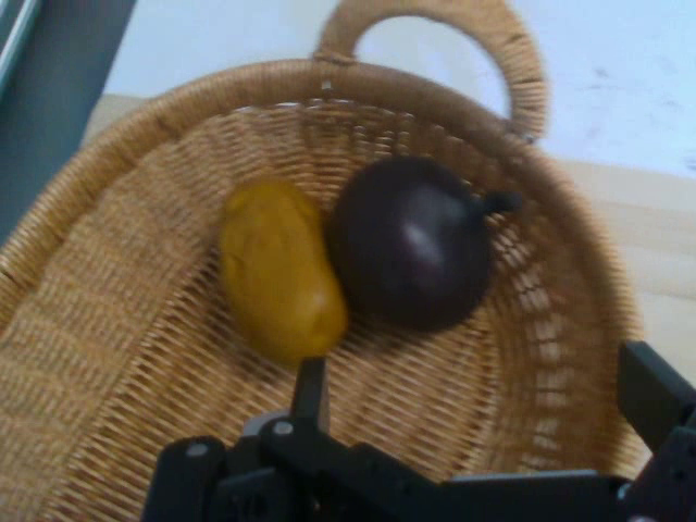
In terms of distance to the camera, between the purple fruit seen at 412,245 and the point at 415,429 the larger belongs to the point at 415,429.
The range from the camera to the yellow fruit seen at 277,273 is 281 mm.
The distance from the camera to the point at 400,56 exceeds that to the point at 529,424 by 115 mm.
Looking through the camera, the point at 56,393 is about 307 mm away.
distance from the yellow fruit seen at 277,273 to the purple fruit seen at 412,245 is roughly 59 mm
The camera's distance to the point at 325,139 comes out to 348 mm.
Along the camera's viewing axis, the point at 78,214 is 304 mm out.
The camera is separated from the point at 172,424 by 316 mm.
